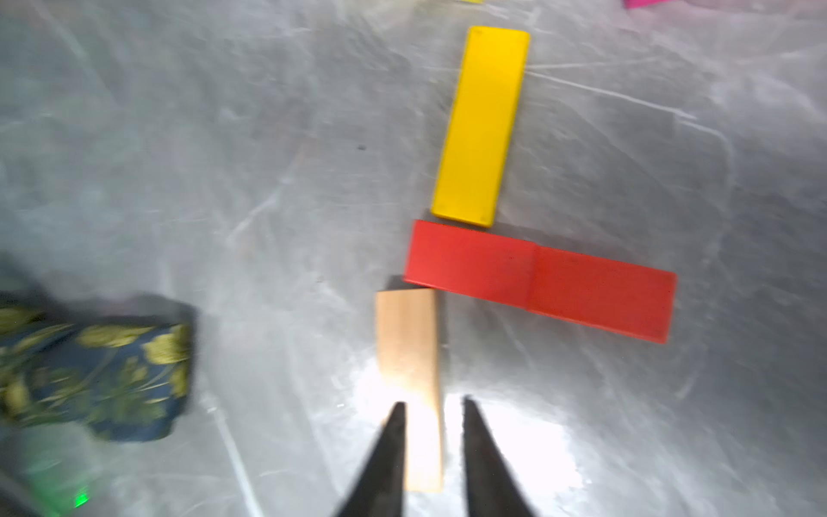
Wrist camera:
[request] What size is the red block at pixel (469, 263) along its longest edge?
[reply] ~2.3 in.
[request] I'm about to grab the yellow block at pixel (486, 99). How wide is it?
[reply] ~1.2 in.
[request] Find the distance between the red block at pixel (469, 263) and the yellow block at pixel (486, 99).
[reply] ~3.0 in.
